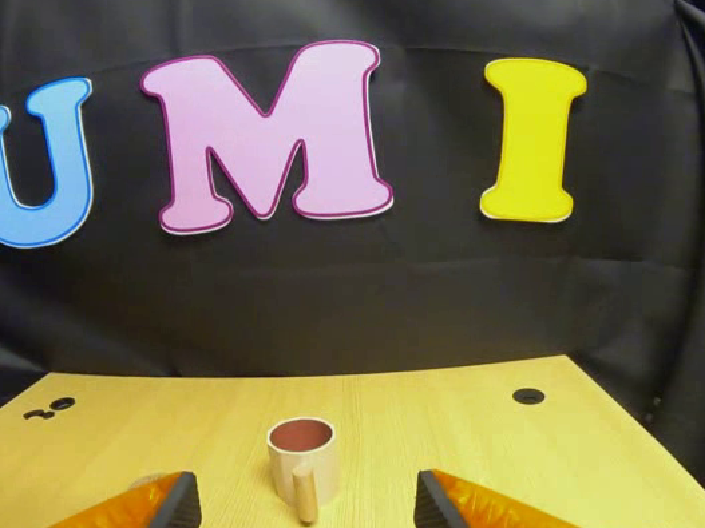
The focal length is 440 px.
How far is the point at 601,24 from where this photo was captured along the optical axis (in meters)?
0.57

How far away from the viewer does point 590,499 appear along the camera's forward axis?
15.01 inches

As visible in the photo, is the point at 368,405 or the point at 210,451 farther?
the point at 368,405

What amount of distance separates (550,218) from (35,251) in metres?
0.93

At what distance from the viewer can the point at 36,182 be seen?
595mm

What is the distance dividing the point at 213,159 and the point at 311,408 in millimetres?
481

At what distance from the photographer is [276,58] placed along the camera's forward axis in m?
0.58

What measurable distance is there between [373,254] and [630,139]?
1.778 feet

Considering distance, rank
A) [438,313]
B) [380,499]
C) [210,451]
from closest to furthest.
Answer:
[380,499]
[210,451]
[438,313]

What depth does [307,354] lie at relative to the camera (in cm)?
77.3

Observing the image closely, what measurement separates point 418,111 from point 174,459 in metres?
0.69

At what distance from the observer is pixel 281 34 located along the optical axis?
56.5 cm

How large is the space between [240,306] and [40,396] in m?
0.50

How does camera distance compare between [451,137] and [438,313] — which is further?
[438,313]

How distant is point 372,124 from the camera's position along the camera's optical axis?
0.63 m

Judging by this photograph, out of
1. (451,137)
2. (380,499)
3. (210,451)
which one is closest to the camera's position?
(380,499)

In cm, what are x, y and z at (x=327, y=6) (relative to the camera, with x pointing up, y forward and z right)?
(45.1, 55.4, -2.4)

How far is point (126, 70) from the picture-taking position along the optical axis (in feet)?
1.82

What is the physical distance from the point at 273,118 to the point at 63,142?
0.36 meters

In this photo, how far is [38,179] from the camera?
1.947 feet

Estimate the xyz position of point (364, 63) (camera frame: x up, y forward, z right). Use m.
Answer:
(0.344, 0.590, 0.027)

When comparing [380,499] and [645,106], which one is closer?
[380,499]

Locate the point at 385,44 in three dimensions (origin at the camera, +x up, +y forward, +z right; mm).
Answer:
(380, 583, 61)
